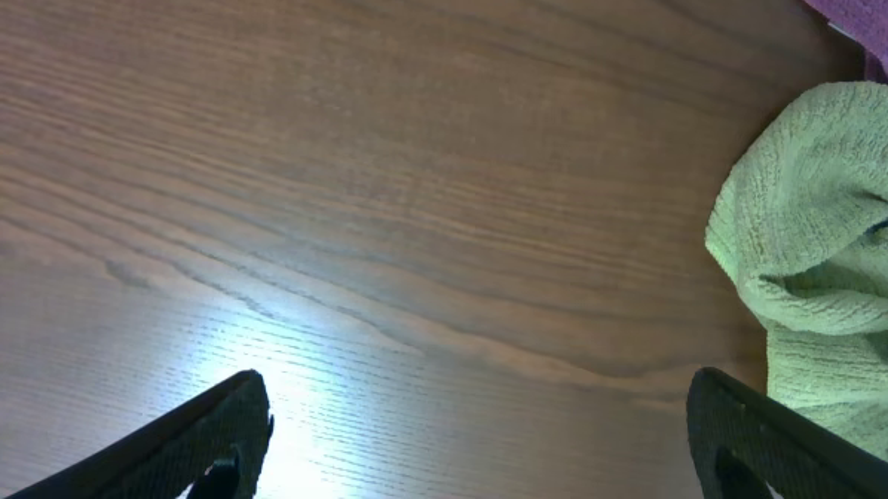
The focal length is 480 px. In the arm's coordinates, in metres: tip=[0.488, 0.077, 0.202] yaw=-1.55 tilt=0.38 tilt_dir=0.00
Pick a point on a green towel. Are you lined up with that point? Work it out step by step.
Green towel: pixel (829, 229)
Spot straight below the gripper: (468, 270)
Gap right in the image ~ 0.203 m
Gap up in the image ~ 0.030 m
Image right, in the arm's axes = (cos(yaw), sin(yaw)) = (cos(-1.55), sin(-1.55)) = (0.021, -1.000)
Image up, in the arm's axes = (-sin(yaw), cos(yaw)) = (1.000, 0.021)
Move = gap right * image right + gap up * image up = 0.203 * (0.021, -1.000) + 0.030 * (1.000, 0.021) = (0.034, -0.202) m
Goal = tip + move = (0.488, 0.077) + (0.034, -0.202) = (0.522, -0.125) m
Length of the move = sqrt(0.034**2 + (-0.202)**2) = 0.205 m
Lined up (within 0.02 m)? 0.205 >= 0.02, so no
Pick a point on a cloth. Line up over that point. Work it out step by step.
Cloth: pixel (882, 2)
Spot straight below the gripper: (468, 270)
Gap right in the image ~ 0.235 m
Gap up in the image ~ 0.159 m
Image right, in the arm's axes = (cos(yaw), sin(yaw)) = (cos(-1.55), sin(-1.55)) = (0.021, -1.000)
Image up, in the arm's axes = (-sin(yaw), cos(yaw)) = (1.000, 0.021)
Move = gap right * image right + gap up * image up = 0.235 * (0.021, -1.000) + 0.159 * (1.000, 0.021) = (0.164, -0.232) m
Goal = tip + move = (0.488, 0.077) + (0.164, -0.232) = (0.652, -0.155) m
Length of the move = sqrt(0.164**2 + (-0.232)**2) = 0.284 m
Lined up to begin with (within 0.02 m)? 0.284 >= 0.02, so no
